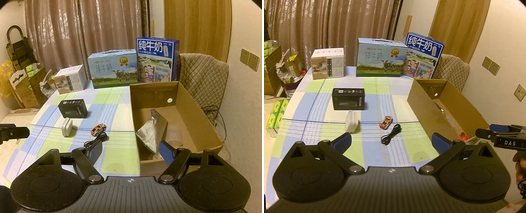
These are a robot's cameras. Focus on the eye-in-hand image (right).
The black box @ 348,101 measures 8.9 cm across.
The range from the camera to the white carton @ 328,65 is 55.5 cm.
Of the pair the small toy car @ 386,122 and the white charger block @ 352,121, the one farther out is the small toy car.
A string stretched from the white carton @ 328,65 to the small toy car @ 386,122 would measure 42.3 cm.
